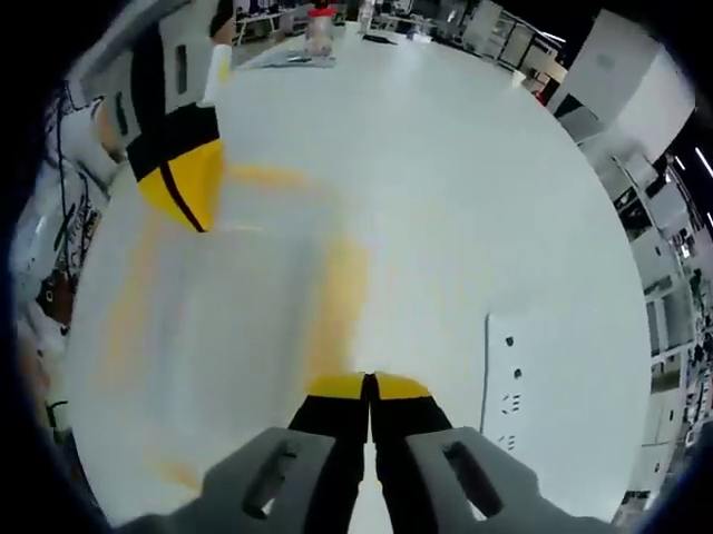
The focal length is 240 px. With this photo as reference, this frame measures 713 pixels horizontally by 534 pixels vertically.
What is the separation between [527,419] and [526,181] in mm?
345

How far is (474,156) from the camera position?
30.3cm

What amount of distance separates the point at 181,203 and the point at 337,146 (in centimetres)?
22.6

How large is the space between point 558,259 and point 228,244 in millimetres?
399

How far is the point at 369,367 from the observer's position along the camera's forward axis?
0.558 ft

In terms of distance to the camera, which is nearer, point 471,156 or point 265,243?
point 265,243

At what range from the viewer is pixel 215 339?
160 mm

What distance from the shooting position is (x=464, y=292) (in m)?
0.207

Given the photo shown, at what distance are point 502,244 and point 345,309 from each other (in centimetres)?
19.0

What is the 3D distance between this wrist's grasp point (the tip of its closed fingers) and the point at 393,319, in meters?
0.063

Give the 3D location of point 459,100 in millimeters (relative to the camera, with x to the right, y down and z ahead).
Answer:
(208, -389, 404)

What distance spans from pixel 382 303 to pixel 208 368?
0.159m

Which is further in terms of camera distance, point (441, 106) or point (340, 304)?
point (441, 106)

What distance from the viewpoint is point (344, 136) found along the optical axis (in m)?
0.278

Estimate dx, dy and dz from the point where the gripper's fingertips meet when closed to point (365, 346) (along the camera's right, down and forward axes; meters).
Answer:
(-0.013, 0.004, 0.049)

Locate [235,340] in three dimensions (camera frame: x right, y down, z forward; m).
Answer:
(-0.107, 0.057, 0.163)

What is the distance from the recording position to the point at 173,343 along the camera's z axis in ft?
0.491

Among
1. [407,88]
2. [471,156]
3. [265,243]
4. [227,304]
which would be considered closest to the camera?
[227,304]

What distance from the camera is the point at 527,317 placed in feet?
0.671

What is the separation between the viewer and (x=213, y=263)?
7.30 inches

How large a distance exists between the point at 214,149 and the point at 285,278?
12.5cm

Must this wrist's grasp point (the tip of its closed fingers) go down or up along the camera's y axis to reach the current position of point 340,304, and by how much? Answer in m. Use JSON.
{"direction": "up", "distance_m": 0.028}

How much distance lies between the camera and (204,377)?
0.145 metres

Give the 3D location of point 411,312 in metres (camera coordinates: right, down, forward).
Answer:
(0.036, 0.035, 0.193)

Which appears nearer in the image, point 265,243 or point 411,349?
point 411,349

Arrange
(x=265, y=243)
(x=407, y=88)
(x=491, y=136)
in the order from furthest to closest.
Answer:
(x=407, y=88) → (x=491, y=136) → (x=265, y=243)

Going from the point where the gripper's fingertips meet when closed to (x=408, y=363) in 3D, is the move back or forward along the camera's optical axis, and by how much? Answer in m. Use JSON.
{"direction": "forward", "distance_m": 0.047}
